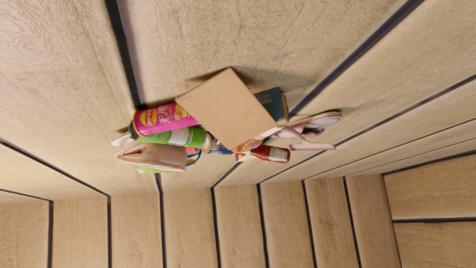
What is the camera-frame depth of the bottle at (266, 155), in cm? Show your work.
Edge pixels: (236, 153), (290, 156)
Real size parallel to the image plane ≈ 19.4 cm
Size in the image = sqrt((290 - 236)^2 + (156 - 153)^2) = 54 px
Focal length ≈ 340 px
Distance from the camera = focal length * real size / size in the image = 340 * 19.4 / 54 = 122.1 cm
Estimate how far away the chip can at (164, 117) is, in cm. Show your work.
Edge pixels: (131, 131), (194, 118)
Real size parallel to the image plane ≈ 16.5 cm
Size in the image = sqrt((194 - 131)^2 + (131 - 118)^2) = 64 px
Distance from the camera = focal length * real size / size in the image = 340 * 16.5 / 64 = 87.7 cm
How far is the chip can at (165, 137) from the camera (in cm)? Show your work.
Edge pixels: (129, 128), (205, 138)
Real size parallel to the image plane ≈ 23.1 cm
Size in the image = sqrt((205 - 129)^2 + (138 - 128)^2) = 77 px
Distance from the camera = focal length * real size / size in the image = 340 * 23.1 / 77 = 102.0 cm
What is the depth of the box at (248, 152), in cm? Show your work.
Edge pixels: (232, 151), (262, 141)
Real size parallel to the image plane ≈ 13.4 cm
Size in the image = sqrt((262 - 232)^2 + (151 - 141)^2) = 32 px
Distance from the camera = focal length * real size / size in the image = 340 * 13.4 / 32 = 142.4 cm
